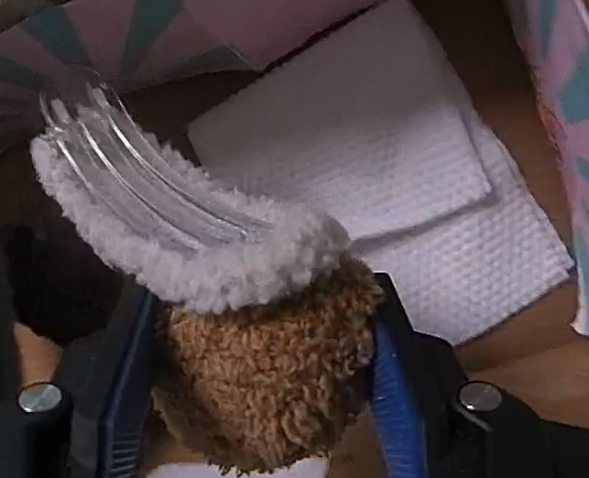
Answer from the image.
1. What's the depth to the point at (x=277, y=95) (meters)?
0.198
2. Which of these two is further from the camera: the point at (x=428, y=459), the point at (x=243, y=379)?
point at (x=243, y=379)
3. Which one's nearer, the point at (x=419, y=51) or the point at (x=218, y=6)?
point at (x=218, y=6)
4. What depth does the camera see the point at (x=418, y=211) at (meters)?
0.192
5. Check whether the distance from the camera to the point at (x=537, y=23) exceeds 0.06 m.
Yes
